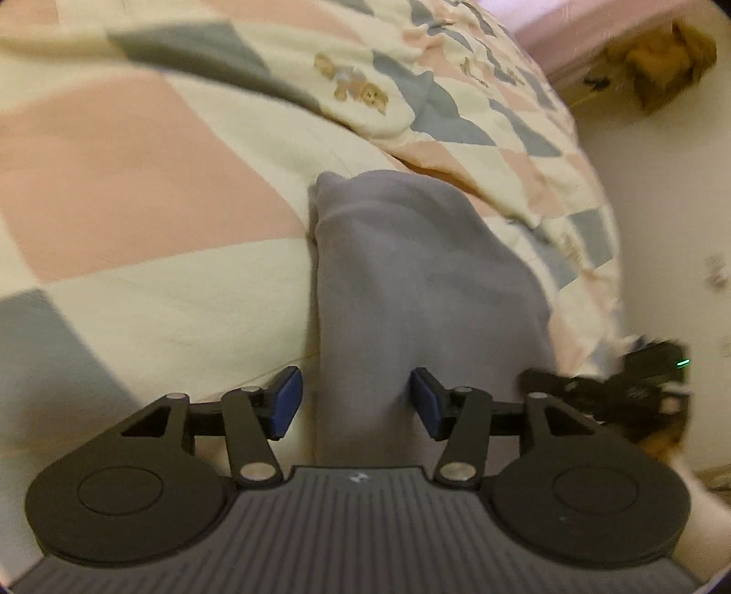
the grey cloth seen at x=411, y=283 depth value: 0.170 m
real distance the point at x=129, y=66 to the point at x=135, y=285: 0.145 m
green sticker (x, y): Can't see any green sticker
pixel of the quilt: x=160, y=192
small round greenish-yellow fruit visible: No
